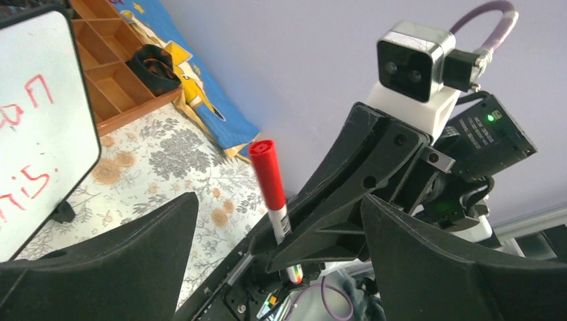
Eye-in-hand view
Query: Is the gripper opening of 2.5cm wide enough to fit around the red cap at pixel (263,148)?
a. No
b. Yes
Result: b. Yes
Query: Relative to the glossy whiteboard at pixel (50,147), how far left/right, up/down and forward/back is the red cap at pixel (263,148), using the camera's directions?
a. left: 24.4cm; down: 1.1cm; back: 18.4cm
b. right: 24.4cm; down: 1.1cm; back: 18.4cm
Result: b. right: 24.4cm; down: 1.1cm; back: 18.4cm
